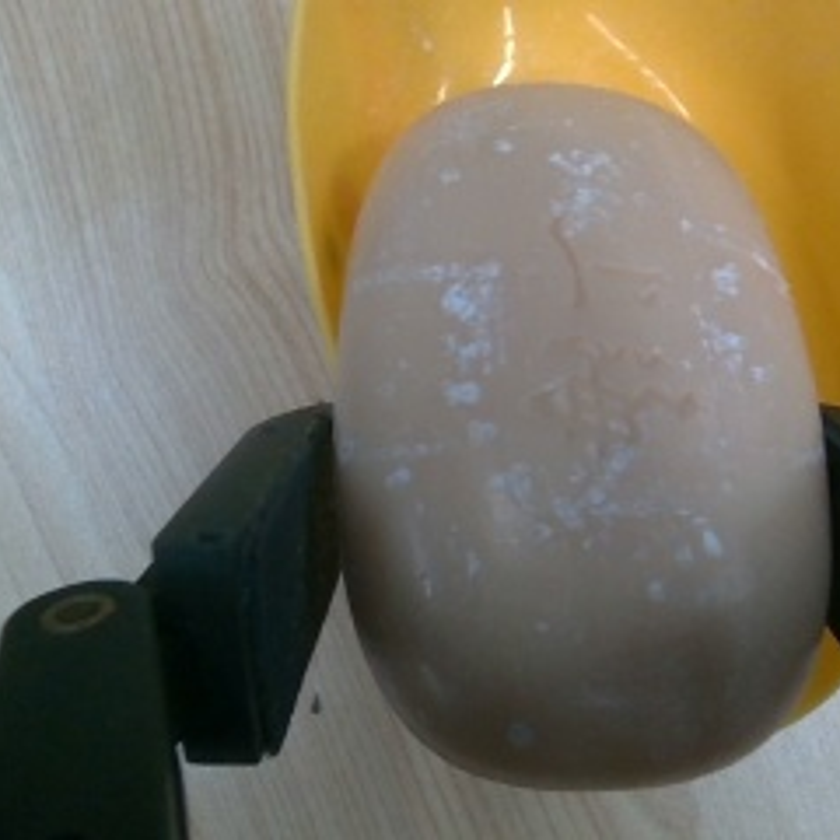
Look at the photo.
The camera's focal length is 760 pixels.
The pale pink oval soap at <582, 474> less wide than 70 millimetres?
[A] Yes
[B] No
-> [A] Yes
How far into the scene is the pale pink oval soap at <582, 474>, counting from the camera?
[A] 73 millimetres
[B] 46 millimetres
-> [A] 73 millimetres
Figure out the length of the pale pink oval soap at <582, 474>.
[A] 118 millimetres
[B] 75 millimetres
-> [B] 75 millimetres
